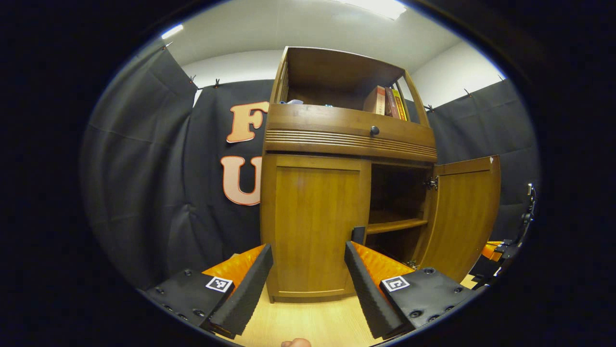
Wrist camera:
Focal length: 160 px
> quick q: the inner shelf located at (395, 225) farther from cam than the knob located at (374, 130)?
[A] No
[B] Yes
B
